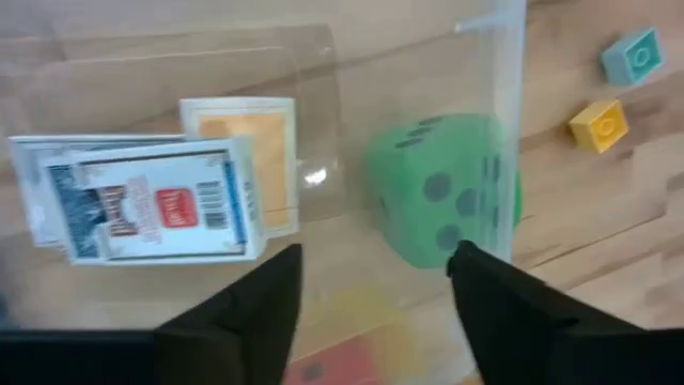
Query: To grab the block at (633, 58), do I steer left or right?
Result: Right.
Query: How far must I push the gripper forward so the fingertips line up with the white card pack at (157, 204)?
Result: 7.6 centimetres.
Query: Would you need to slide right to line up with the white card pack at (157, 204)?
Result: No.
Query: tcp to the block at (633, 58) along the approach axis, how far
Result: 19.9 centimetres.
